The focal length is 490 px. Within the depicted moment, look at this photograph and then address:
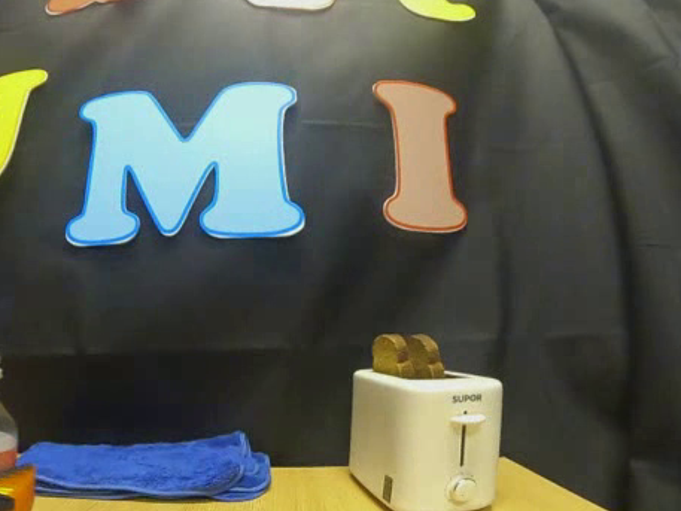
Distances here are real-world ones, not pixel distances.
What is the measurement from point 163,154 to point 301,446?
537mm

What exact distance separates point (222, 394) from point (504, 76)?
0.850 metres

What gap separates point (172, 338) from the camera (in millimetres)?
620

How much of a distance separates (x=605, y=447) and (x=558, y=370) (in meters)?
0.163

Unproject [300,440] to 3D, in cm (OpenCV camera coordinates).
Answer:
(-5.2, 29.8, 63.0)

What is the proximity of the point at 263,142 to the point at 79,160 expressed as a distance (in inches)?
11.19

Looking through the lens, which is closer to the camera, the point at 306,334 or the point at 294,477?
the point at 294,477

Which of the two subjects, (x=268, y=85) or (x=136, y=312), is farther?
(x=268, y=85)

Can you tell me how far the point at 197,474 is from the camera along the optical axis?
48.3 cm

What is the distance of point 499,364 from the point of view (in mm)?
719

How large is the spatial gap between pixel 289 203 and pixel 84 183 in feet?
1.023

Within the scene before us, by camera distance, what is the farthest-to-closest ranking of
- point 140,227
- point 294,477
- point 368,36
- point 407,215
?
point 368,36, point 407,215, point 140,227, point 294,477

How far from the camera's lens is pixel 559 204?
2.542ft

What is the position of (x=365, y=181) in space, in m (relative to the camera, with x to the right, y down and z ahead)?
(0.042, -0.133, 0.738)

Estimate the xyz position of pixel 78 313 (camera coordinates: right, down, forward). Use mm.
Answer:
(-371, 81, 598)

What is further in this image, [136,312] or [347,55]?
[347,55]

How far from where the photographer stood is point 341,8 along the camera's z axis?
0.849 m

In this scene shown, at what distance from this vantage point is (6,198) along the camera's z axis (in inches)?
23.79

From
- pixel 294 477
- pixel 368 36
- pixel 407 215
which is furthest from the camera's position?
pixel 368 36

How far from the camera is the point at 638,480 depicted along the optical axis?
21.10 inches

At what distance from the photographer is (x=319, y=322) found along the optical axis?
670 mm

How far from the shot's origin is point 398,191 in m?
0.750

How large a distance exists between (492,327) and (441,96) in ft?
1.539
